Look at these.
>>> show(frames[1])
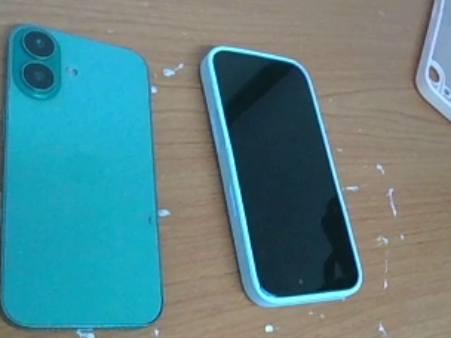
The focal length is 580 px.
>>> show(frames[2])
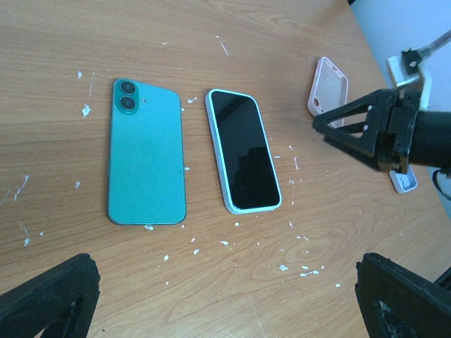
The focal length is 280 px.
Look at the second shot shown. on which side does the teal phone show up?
left
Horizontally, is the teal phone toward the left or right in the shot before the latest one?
left
